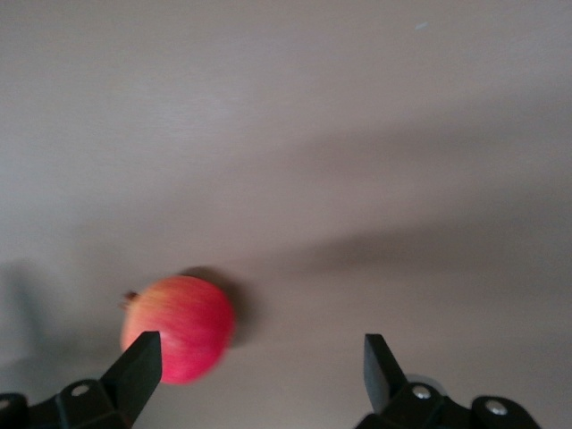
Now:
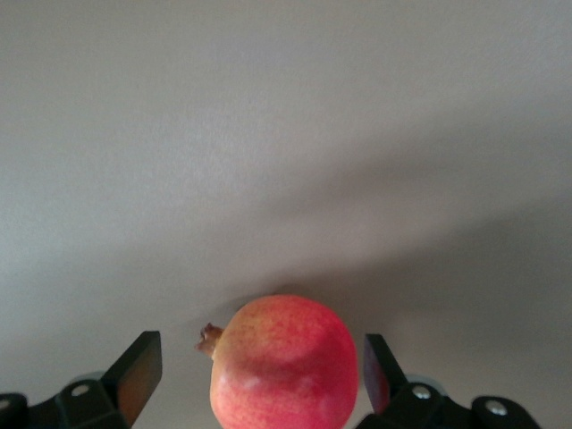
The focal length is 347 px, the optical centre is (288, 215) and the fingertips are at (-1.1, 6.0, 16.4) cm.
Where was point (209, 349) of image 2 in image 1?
[125, 308]
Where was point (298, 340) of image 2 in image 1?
[182, 309]
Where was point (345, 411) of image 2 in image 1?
[212, 359]
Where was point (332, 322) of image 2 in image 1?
[213, 298]
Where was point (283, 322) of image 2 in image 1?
[176, 296]
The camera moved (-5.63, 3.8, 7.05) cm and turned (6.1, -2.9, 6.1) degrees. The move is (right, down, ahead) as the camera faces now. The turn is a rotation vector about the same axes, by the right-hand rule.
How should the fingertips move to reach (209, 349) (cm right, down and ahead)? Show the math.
Same point in image 1: (125, 308)
Lens distortion: small
With the camera's turn undone = (125, 308) rotated by (-6.1, 2.9, -6.1) degrees = (153, 363)
Disparity in x = 153 - 209 = -56 px
Pixels from centre = 153 - 288 = -135 px
Depth = (focal length * move right - pixels from centre * move ahead) / disparity = (347 * (-5.63) - (-135) * 7.05) / (-56) = (-1953.61 - (-951.75)) / (-56) = -1001.86 / (-56) = 17.9 cm
Right of the camera = (x - centre x) * depth / focal length = (209 - 288) * 17.9 / 347 = -4.1 cm
Down from the camera = (y - centre y) * depth / focal length = (349 - 215) * 17.9 / 347 = 6.9 cm
From the fingertips = (right, down, depth) - fingertips = (-4.1, 6.9, 17.9) - (-1.1, 6.0, 16.4) = (-3.0, 0.9, 1.5) cm
Would closing now pinch that exact spot? maybe
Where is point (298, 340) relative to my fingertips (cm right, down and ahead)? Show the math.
Same point in image 1: (182, 309)
Lens distortion: small
With the camera's turn undone = (182, 309) rotated by (-6.1, 2.9, -6.1) degrees = (210, 359)
Disparity in x = 210 - 298 = -88 px
Pixels from centre = 210 - 288 = -78 px
Depth = (focal length * move right - pixels from centre * move ahead) / disparity = (347 * (-5.63) - (-78) * 7.05) / (-88) = (-1953.61 - (-549.9)) / (-88) = -1403.71 / (-88) = 16.0 cm
Right of the camera = (x - centre x) * depth / focal length = (298 - 288) * 16.0 / 347 = 0.5 cm
Down from the camera = (y - centre y) * depth / focal length = (340 - 215) * 16.0 / 347 = 5.8 cm
From the fingertips = (right, down, depth) - fingertips = (0.5, 5.8, 16.0) - (-1.1, 6.0, 16.4) = (1.6, -0.2, -0.4) cm
Would closing now pinch that exact spot? yes
